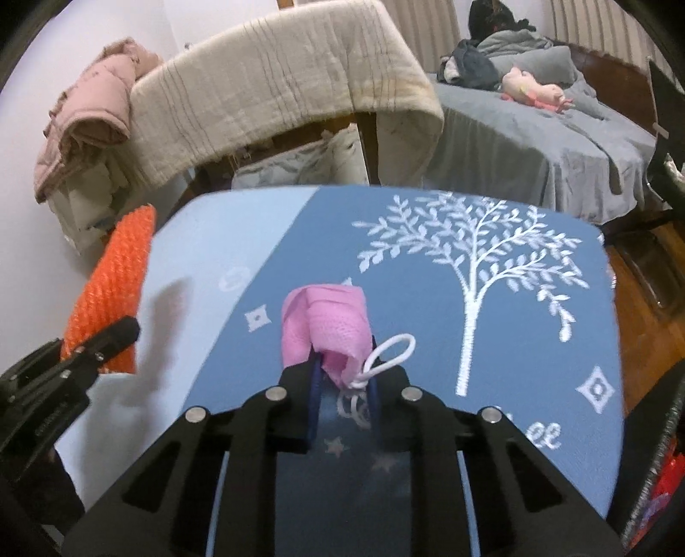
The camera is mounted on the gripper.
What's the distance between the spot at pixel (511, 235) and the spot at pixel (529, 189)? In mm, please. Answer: Roughly 486mm in a straight line.
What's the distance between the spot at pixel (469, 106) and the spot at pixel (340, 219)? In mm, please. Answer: Roughly 833mm in a straight line.
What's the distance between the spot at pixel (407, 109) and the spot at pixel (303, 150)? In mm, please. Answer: Roughly 1601mm in a straight line.
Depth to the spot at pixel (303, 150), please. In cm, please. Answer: It's 178.8cm away.
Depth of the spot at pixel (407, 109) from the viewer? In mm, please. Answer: Close to 394mm.
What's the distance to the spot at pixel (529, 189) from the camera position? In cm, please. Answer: Approximately 50.4cm.
